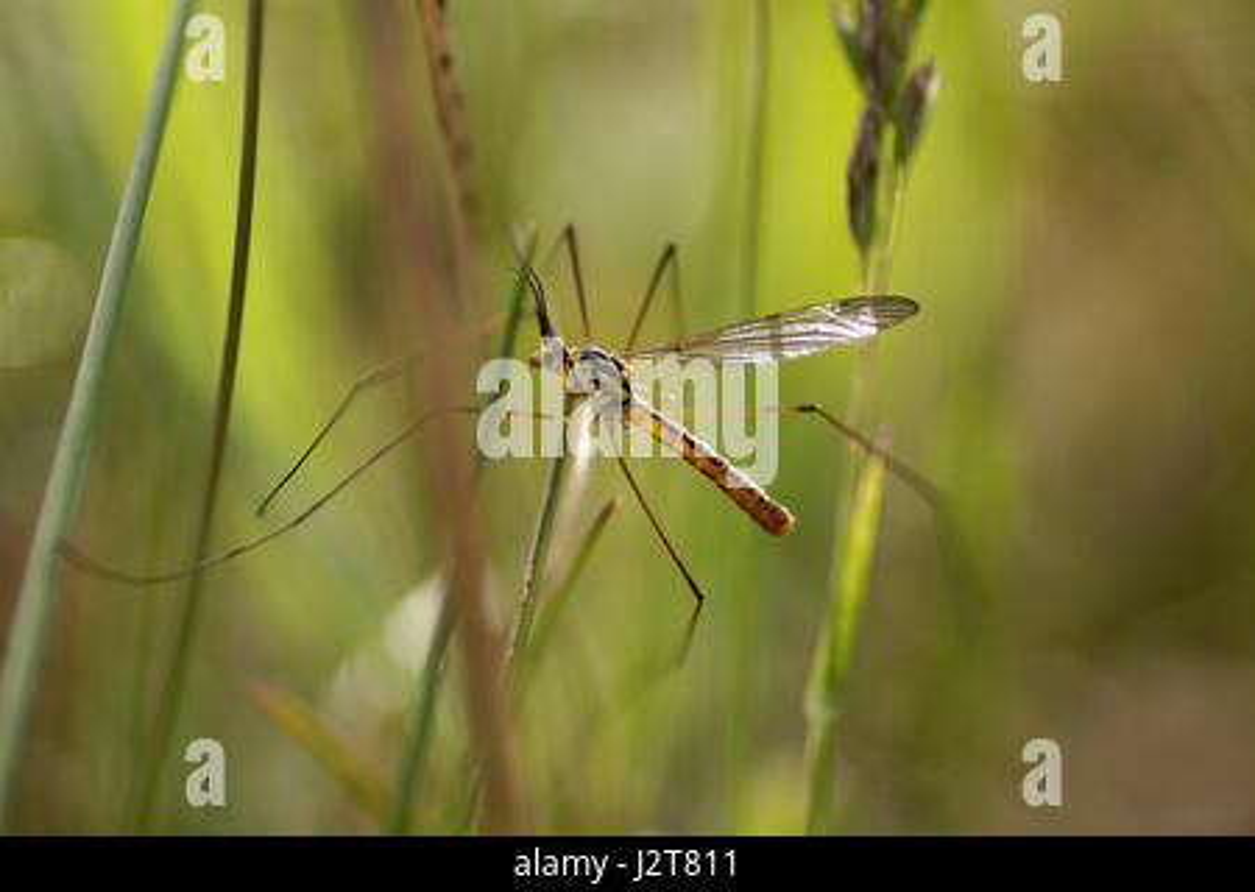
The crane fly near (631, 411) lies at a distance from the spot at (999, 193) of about 26 mm.
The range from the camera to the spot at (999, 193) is 100 mm.
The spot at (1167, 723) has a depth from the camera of 109 mm.
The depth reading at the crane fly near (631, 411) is 95 mm.
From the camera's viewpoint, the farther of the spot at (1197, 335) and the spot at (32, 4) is the spot at (1197, 335).
